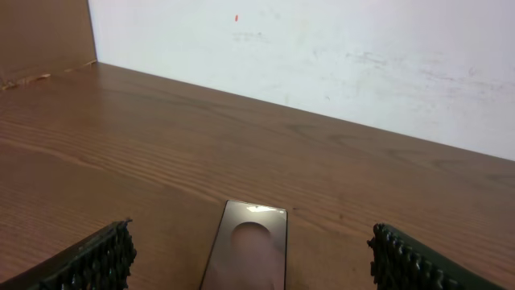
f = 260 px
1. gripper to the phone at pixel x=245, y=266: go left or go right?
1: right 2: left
2
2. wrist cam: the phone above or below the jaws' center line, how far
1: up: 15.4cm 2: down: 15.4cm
2
